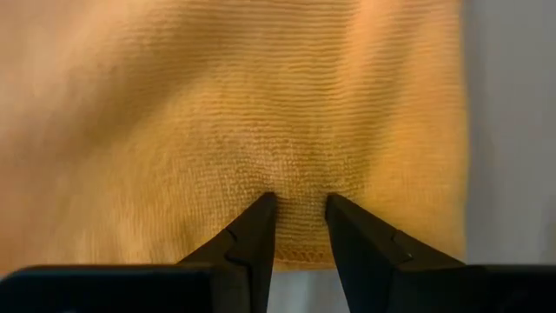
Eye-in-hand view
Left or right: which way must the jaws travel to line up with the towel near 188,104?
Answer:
Left.
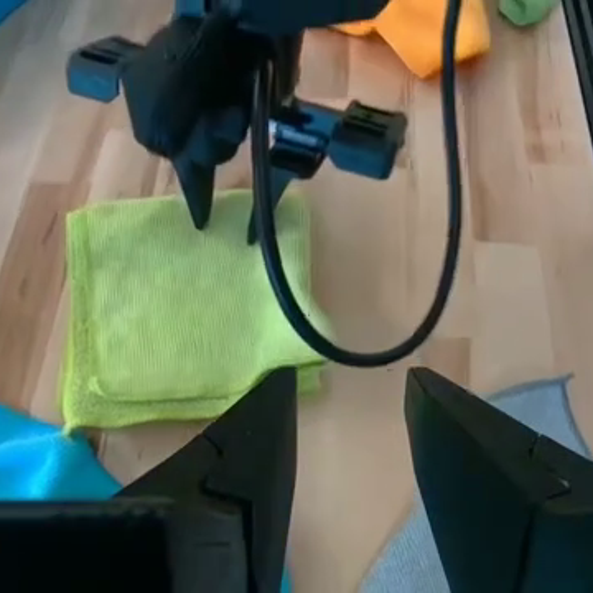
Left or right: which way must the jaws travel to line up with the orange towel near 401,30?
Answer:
Right.
